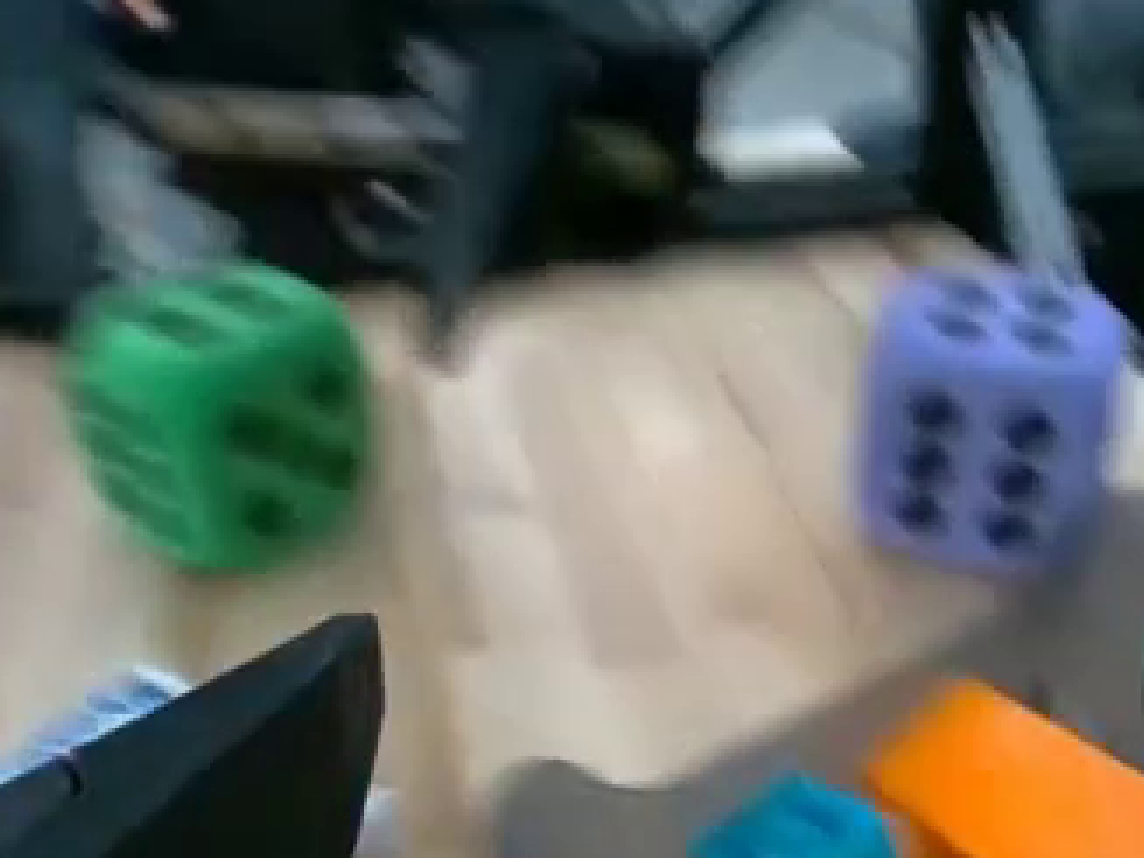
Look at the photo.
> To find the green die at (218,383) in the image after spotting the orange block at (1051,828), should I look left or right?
left
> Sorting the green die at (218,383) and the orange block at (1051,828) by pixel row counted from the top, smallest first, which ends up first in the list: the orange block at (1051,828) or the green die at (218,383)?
the green die
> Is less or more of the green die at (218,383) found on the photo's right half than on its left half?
less
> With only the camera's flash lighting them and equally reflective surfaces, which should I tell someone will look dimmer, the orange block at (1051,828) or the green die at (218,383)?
the green die
